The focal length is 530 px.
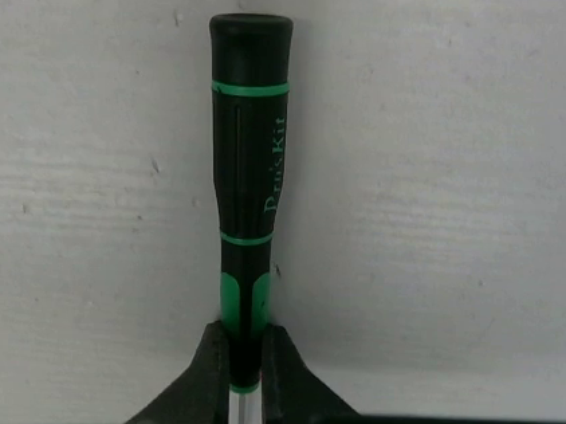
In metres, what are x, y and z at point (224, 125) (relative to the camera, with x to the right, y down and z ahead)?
(-0.012, -0.018, 0.111)

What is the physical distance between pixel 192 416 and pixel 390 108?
8.1 centimetres

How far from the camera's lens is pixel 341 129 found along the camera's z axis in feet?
0.412

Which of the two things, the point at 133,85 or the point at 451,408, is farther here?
the point at 451,408

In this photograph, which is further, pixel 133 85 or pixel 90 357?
pixel 90 357

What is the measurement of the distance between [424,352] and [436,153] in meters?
0.057

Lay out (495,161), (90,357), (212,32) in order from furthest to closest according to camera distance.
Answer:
(90,357), (495,161), (212,32)

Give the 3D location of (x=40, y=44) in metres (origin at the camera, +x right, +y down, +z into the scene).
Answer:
(-0.054, -0.038, 0.118)

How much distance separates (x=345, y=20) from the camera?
0.385ft

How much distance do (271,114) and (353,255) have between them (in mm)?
46

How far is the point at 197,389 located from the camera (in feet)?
0.305

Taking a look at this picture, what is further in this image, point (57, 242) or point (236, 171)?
point (57, 242)

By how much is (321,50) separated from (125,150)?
0.051 metres

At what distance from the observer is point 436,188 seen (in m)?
0.131

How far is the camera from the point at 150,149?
127 millimetres

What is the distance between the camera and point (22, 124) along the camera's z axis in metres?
0.125

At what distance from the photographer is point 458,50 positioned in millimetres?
120

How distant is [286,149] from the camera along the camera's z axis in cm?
12.8

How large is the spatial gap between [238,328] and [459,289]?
5.9 centimetres

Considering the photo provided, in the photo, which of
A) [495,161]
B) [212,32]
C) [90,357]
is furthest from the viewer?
[90,357]

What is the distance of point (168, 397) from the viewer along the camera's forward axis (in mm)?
89

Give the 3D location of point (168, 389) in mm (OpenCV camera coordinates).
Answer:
(-21, 33, 94)
